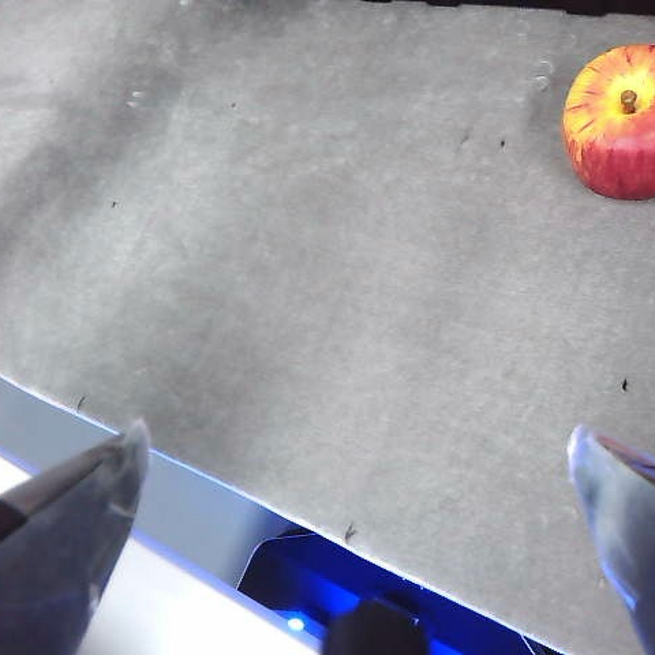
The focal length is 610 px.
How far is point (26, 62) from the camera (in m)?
0.598
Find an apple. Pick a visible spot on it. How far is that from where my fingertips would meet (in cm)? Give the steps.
Where the fingertips would meet: at (363, 444), depth ≈ 13.4 cm
Apple: at (636, 120), depth ≈ 28.8 cm
Forward = object depth − fingertip depth = 28.8 − 13.4 = 15.4 cm
Right of the fingertips ≈ 12.7 cm
Down from the fingertips ≈ -12.1 cm
Total distance = √(forward² + right² + down²) = √(15.4² + 12.7² + (-12.1)²) = 23.3 cm
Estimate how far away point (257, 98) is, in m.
0.466
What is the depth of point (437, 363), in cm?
34.7
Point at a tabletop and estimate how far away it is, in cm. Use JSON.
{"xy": [326, 247], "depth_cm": 39.7}
